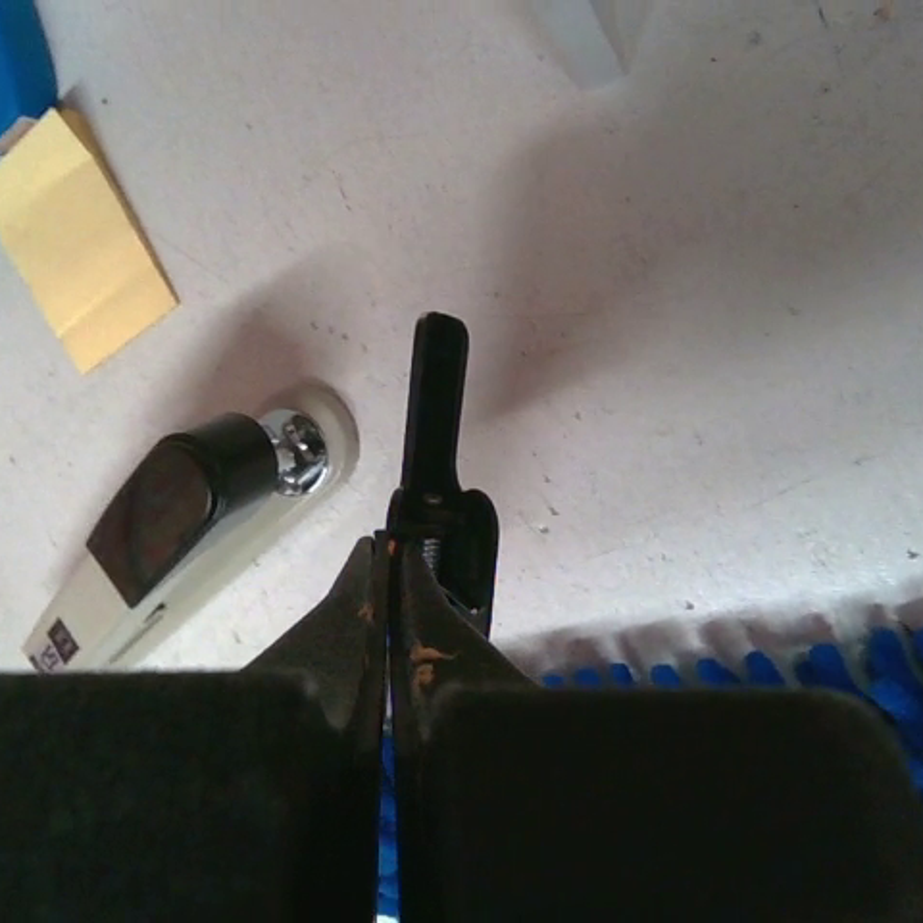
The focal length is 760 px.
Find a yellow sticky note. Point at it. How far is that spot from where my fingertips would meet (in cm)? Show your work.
Where the fingertips would meet: pixel (391, 558), depth ~ 14.9 cm
Yellow sticky note: pixel (49, 200), depth ~ 26.3 cm
Ahead = object depth - fingertip depth = 26.3 - 14.9 = 11.4 cm
Right of the fingertips ~ -12.1 cm
Down from the fingertips ~ -11.1 cm
Straight-line distance = sqrt(ahead**2 + right**2 + down**2) = sqrt(11.4**2 + (-12.1)**2 + (-11.1)**2) = 20.0 cm
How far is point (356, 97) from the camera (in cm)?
22.0
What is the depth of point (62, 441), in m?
0.295
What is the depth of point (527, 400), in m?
0.217
